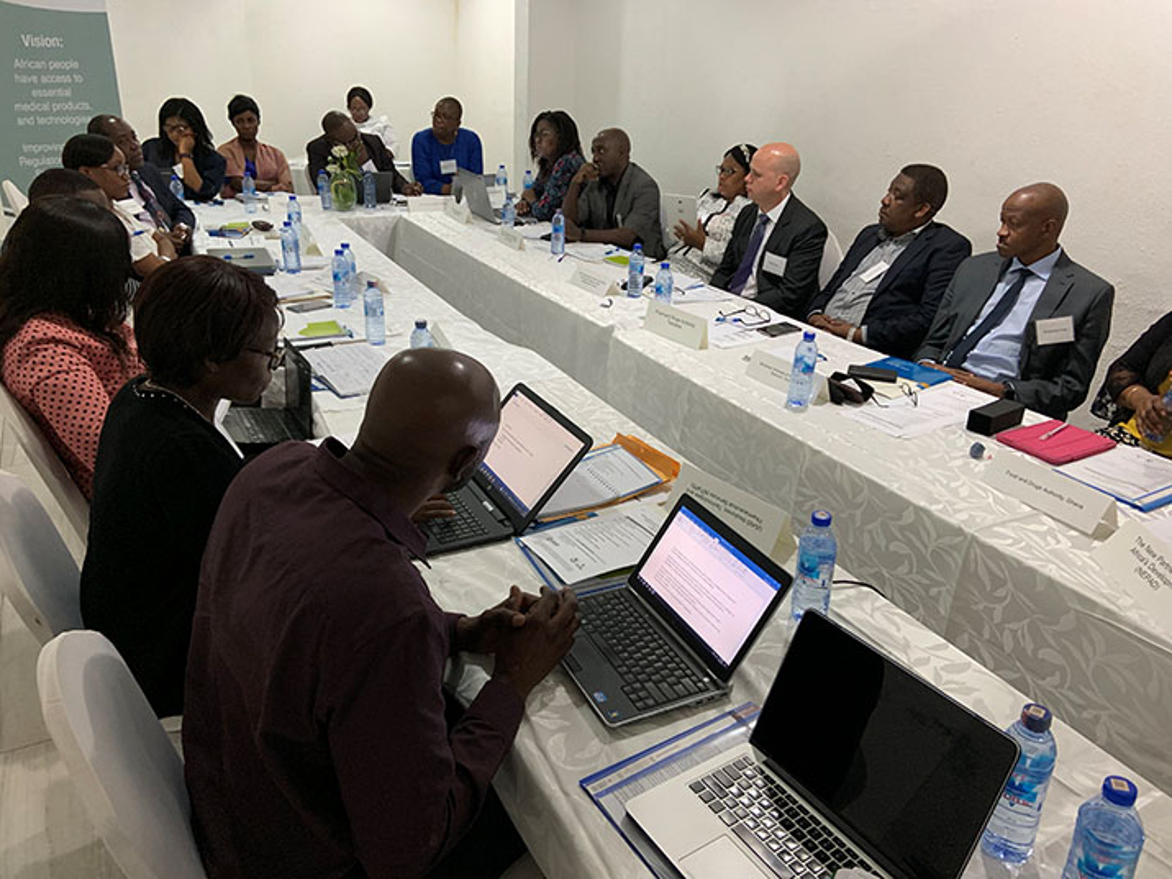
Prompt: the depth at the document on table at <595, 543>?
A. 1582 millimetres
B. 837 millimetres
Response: A

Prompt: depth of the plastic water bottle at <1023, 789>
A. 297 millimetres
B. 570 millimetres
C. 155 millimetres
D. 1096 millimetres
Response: D

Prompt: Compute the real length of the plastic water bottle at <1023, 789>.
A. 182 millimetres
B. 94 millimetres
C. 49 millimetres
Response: A

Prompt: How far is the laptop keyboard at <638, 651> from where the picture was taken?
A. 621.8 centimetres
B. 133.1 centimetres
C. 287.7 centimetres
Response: B

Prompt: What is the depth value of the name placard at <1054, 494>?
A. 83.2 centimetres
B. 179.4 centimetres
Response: B

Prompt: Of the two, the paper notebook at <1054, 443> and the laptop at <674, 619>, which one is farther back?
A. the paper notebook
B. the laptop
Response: A

